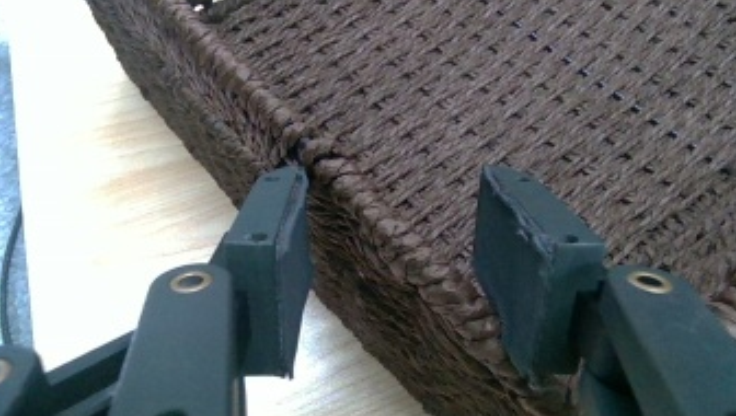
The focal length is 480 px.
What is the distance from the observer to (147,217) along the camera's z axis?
22.3cm

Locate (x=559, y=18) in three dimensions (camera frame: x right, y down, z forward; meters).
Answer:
(0.110, -0.109, 0.274)

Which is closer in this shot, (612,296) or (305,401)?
(612,296)

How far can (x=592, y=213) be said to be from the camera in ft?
0.676

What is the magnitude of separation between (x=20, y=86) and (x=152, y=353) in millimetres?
263

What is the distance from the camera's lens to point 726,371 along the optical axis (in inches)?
2.23

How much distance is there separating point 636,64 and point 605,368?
236 millimetres

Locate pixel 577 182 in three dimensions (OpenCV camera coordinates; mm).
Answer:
(95, -11, 216)

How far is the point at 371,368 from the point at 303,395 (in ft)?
0.097

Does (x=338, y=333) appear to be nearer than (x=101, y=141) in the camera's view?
Yes

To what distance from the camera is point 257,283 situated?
0.078m

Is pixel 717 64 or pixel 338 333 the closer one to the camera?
pixel 338 333

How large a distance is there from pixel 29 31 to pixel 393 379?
27.6 cm

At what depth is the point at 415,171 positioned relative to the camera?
22.5 centimetres

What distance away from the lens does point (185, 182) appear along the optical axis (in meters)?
0.231

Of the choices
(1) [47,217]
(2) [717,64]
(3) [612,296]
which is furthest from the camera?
(2) [717,64]

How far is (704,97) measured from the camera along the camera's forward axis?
24.5 cm

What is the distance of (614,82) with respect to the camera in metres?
0.249

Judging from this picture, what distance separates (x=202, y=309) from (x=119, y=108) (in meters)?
0.221

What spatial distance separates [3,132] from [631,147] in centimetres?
104.0

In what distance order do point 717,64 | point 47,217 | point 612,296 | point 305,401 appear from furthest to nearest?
point 717,64 → point 47,217 → point 305,401 → point 612,296

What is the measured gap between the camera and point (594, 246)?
74 millimetres

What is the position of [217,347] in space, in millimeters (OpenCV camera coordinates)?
(-19, 18, 60)
